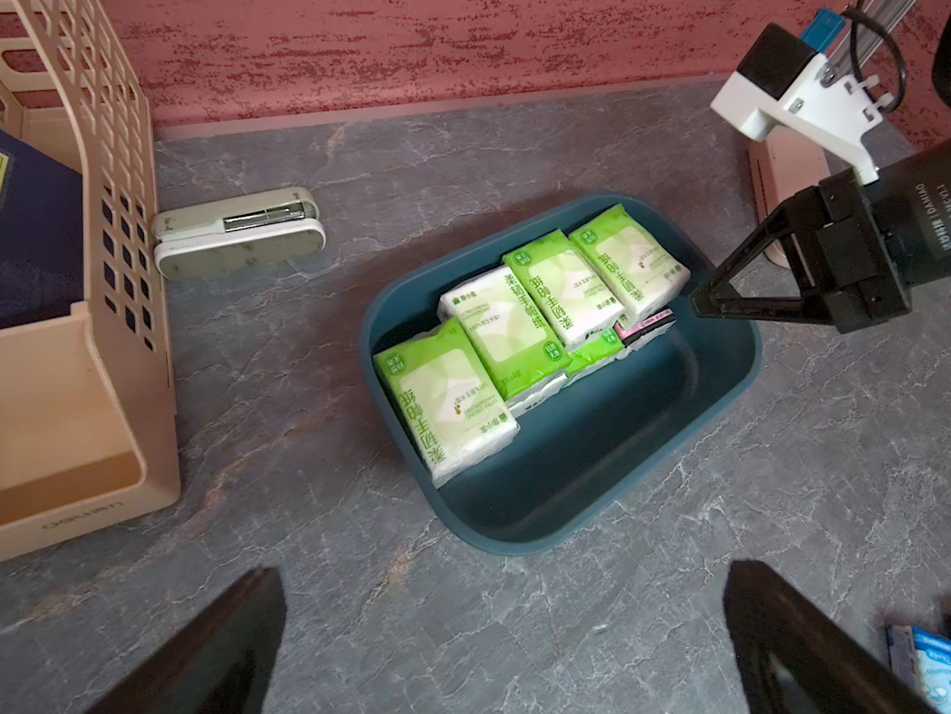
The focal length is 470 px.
The green-and-white packet at (577, 304), left or right of the fingertips, and how much?
A) right: 4.7 cm B) left: 4.7 cm
=> A)
Fingertips to the green packet at (453, 411): how far?
A) 7.8 cm B) 3.8 cm C) 15.8 cm D) 1.9 cm
=> C)
distance from fingertips to the storage box at (10, 431)?
A) 14.1 cm B) 30.4 cm
=> B)
would 9 cm of forward travel leave the gripper short of the green-and-white packet at (577, 304)
A) Yes B) No
=> A)
